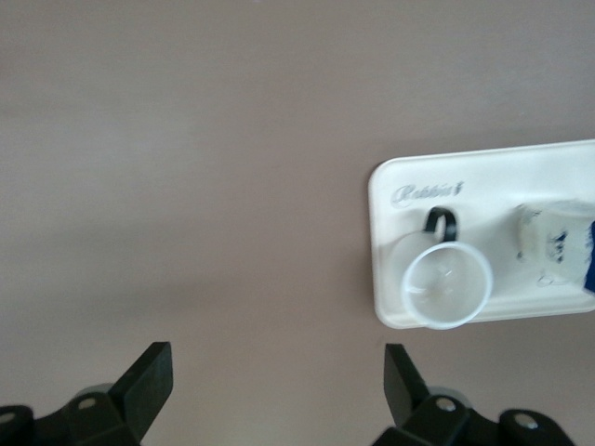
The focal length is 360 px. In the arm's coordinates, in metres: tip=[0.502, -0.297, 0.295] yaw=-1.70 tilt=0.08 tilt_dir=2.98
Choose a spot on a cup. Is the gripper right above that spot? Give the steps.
Cup: pixel (444, 276)
Going straight down, the gripper lands at: (292, 237)
Error right in the picture ≈ 0.197 m
Error up in the picture ≈ -0.056 m
Picture right, in the arm's axes = (cos(yaw), sin(yaw)) = (cos(-1.70), sin(-1.70)) = (-0.129, -0.992)
Picture up, in the arm's axes = (-sin(yaw), cos(yaw)) = (0.992, -0.129)
Move = error right × picture right + error up × picture up = 0.197 × (-0.129, -0.992) + (-0.056) × (0.992, -0.129) = (-0.081, -0.188) m
Target = tip + move = (0.502, -0.297) + (-0.081, -0.188) = (0.421, -0.485) m
Distance to move = √((-0.081)² + (-0.188)²) = 0.205 m
Lined up (within 0.02 m)? 0.205 ≥ 0.02, so no
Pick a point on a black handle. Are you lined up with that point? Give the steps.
Black handle: pixel (437, 213)
Going straight down, the gripper lands at: (292, 237)
Error right in the picture ≈ 0.172 m
Error up in the picture ≈ 0.031 m
Picture right, in the arm's axes = (cos(yaw), sin(yaw)) = (cos(-1.70), sin(-1.70)) = (-0.129, -0.992)
Picture up, in the arm's axes = (-sin(yaw), cos(yaw)) = (0.992, -0.129)
Move = error right × picture right + error up × picture up = 0.172 × (-0.129, -0.992) + 0.031 × (0.992, -0.129) = (0.009, -0.175) m
Target = tip + move = (0.502, -0.297) + (0.009, -0.175) = (0.511, -0.472) m
Distance to move = √(0.009² + (-0.175)²) = 0.175 m
Lined up (within 0.02 m)? 0.175 ≥ 0.02, so no
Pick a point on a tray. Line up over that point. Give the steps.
Tray: pixel (484, 185)
Going straight down, the gripper lands at: (292, 237)
Error right in the picture ≈ 0.239 m
Error up in the picture ≈ 0.061 m
Picture right, in the arm's axes = (cos(yaw), sin(yaw)) = (cos(-1.70), sin(-1.70)) = (-0.129, -0.992)
Picture up, in the arm's axes = (-sin(yaw), cos(yaw)) = (0.992, -0.129)
Move = error right × picture right + error up × picture up = 0.239 × (-0.129, -0.992) + 0.061 × (0.992, -0.129) = (0.030, -0.245) m
Target = tip + move = (0.502, -0.297) + (0.030, -0.245) = (0.532, -0.542) m
Distance to move = √(0.030² + (-0.245)²) = 0.247 m
Already lined up (within 0.02 m)? 0.247 ≥ 0.02, so no
